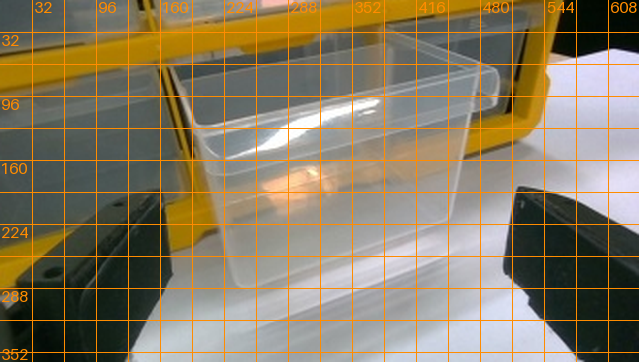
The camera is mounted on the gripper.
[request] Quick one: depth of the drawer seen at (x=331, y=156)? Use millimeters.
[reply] The depth is 152 millimetres.
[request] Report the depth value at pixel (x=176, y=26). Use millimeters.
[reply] About 186 millimetres.
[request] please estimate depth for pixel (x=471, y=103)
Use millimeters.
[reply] Around 157 millimetres.
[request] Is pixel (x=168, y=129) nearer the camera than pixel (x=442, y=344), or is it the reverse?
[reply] Pixel (x=442, y=344) is nearer the lens.
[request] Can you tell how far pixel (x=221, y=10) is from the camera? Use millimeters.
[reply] I'd say 193 millimetres.
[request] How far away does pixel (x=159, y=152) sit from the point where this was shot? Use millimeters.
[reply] Its depth is about 215 millimetres.
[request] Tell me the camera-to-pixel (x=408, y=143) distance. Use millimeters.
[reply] I'd estimate 165 millimetres.
